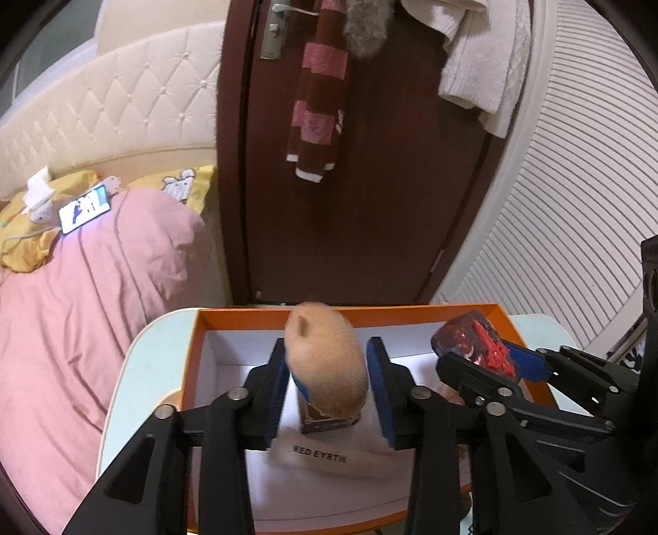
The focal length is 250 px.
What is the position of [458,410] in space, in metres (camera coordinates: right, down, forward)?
(0.044, 0.044, 0.068)

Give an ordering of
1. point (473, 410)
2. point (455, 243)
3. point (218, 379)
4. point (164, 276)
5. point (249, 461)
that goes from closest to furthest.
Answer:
point (473, 410) → point (249, 461) → point (218, 379) → point (164, 276) → point (455, 243)

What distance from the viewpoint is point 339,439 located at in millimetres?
146

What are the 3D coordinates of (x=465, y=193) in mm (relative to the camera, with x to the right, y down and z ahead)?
(428, -268, 675)

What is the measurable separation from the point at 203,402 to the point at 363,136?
617 mm

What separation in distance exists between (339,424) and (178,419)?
0.373 ft

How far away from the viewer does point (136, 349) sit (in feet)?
0.535

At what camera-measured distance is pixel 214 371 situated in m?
0.157

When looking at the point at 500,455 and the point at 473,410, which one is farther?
the point at 473,410

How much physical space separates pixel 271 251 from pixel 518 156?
0.828 meters

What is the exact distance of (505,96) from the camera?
1.213ft

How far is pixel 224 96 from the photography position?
0.424 metres

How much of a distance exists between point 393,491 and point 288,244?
0.707 metres

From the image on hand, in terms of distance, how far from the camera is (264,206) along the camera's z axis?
2.168ft

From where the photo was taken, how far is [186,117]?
44.5 centimetres

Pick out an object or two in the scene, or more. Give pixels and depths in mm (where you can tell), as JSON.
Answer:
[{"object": "dark red door", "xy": [370, 165], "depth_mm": 602}, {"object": "pink quilt", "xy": [82, 309]}, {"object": "slab", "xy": [473, 342], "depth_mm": 119}, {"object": "orange box", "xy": [395, 311], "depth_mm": 160}, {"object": "tan plush hamster toy", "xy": [329, 362], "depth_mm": 81}, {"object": "pale blue table", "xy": [152, 362], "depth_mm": 160}]

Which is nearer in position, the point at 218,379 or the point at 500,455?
the point at 500,455

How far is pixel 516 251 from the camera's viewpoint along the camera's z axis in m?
0.590
